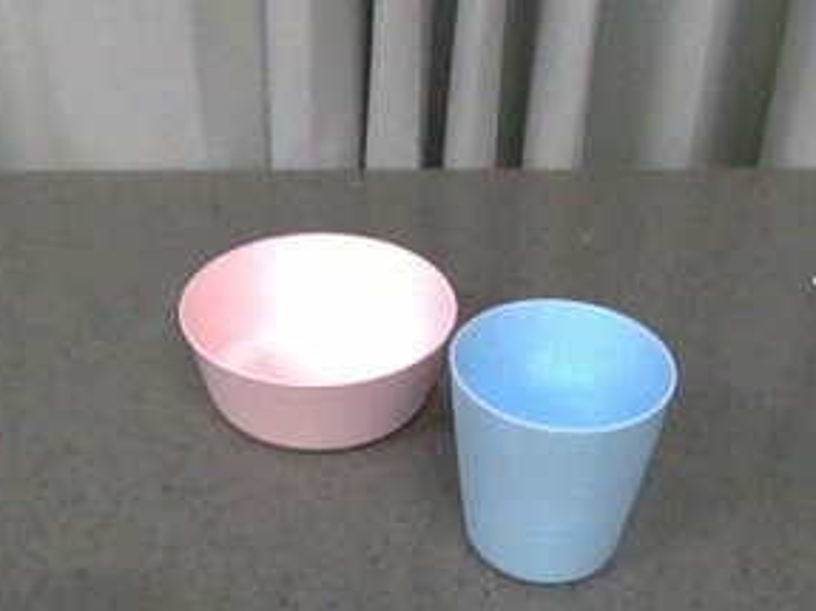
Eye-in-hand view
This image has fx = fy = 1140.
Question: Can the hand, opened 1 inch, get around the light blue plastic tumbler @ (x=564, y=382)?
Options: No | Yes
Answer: No

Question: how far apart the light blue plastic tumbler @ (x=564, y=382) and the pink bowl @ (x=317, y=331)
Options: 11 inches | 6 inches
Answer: 6 inches

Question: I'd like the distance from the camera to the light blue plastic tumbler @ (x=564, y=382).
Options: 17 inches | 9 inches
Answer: 17 inches

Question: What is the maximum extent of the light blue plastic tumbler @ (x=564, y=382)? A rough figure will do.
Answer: 4 inches

